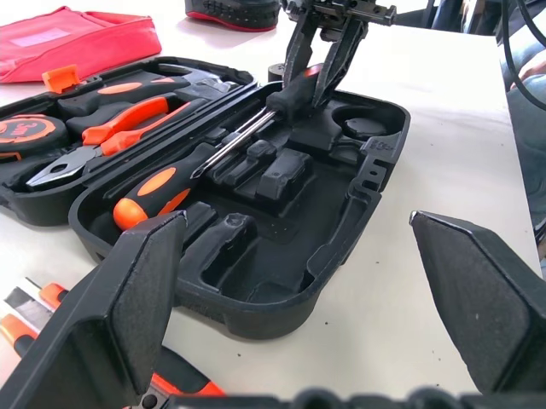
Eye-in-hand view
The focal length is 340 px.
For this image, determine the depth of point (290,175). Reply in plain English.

It's 8.2in away.

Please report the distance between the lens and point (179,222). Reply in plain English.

Somewhere near 3.9in.

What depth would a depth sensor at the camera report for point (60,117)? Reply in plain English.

Maybe 11.3in.

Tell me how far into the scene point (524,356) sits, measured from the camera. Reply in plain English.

It's 2.4in away.

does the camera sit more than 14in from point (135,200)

No.

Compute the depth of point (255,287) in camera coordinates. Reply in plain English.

Looks like 6.6in.

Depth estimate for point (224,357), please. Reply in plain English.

I'd say 5.9in.

